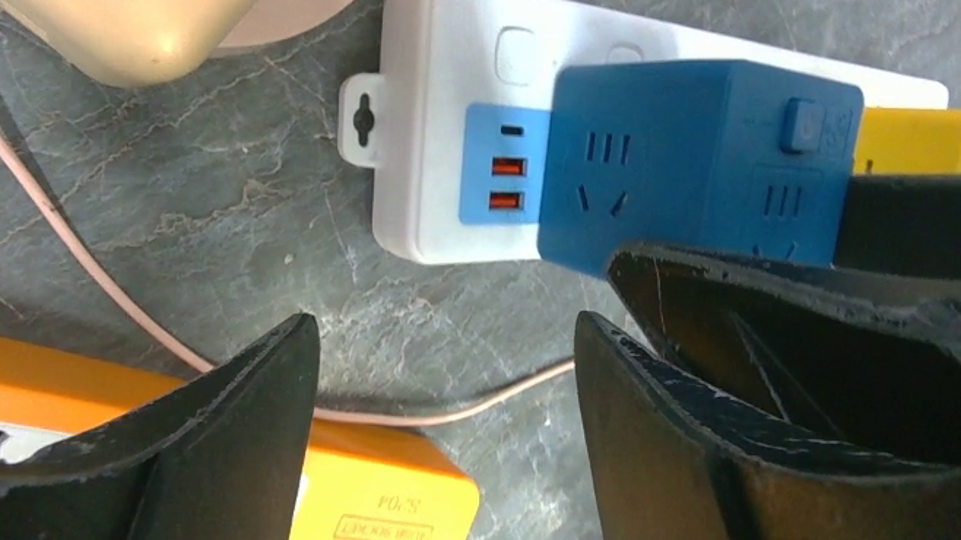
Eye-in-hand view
If you tore the picture into two strips with a vertical tear separating the white plug at (440, 116) from the yellow adapter at (917, 142), which strip would the white plug at (440, 116) be on, the right or left strip? Return JSON.
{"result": "left"}
A tray lid slides in from the camera's right side. Which is hidden last: the white plug at (440, 116) or the yellow adapter at (917, 142)? Return JSON.
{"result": "the white plug"}
